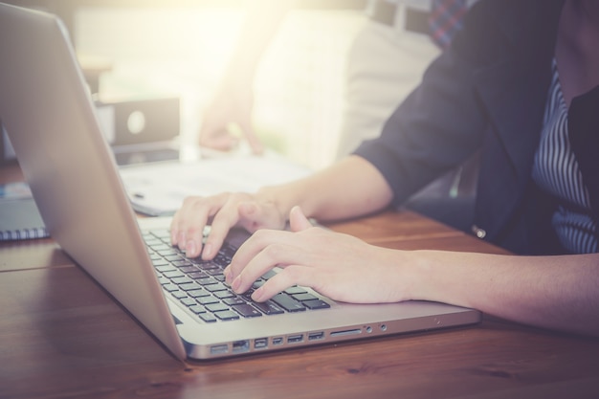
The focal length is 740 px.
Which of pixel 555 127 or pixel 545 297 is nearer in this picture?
pixel 545 297

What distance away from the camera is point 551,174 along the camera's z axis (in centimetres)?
114

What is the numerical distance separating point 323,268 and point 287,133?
2.40 m

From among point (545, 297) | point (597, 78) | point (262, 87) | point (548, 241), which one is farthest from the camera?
point (262, 87)

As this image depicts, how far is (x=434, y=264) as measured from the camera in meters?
0.80

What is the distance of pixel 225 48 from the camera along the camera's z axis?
3236mm

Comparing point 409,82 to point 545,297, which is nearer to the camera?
point 545,297

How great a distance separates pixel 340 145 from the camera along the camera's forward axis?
6.64 ft

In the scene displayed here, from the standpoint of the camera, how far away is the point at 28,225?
1050 mm

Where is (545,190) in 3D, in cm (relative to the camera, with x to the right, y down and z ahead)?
(40, -1, 120)

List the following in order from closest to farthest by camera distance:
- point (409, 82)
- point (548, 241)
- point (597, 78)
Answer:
1. point (597, 78)
2. point (548, 241)
3. point (409, 82)

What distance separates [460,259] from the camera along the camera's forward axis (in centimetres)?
81

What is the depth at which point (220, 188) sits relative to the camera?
1.27 metres

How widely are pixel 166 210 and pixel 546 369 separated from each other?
25.7 inches

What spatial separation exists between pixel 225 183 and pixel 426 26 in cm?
85

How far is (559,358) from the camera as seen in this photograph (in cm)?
70

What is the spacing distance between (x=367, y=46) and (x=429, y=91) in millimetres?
648

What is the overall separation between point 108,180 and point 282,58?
2.58 meters

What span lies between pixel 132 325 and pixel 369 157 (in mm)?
651

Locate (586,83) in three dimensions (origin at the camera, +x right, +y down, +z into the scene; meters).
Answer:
(0.41, -0.17, 1.07)

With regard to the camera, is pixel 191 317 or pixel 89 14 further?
pixel 89 14

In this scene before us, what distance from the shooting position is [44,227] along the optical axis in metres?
1.04

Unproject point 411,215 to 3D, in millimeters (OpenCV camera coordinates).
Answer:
(190, 28, 1256)
